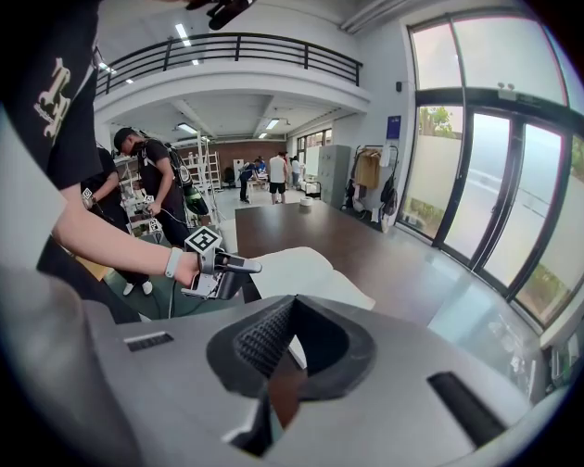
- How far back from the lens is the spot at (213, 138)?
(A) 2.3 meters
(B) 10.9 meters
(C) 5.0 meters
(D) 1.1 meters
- C
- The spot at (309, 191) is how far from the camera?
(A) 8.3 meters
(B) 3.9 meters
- B
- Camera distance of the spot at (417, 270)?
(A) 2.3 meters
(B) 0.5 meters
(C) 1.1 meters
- B
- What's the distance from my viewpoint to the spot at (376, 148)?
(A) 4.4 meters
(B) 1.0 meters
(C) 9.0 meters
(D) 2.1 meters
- D
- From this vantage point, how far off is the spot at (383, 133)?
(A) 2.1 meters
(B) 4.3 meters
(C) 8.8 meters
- A
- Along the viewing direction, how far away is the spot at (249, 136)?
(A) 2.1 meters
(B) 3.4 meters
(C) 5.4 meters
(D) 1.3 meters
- C
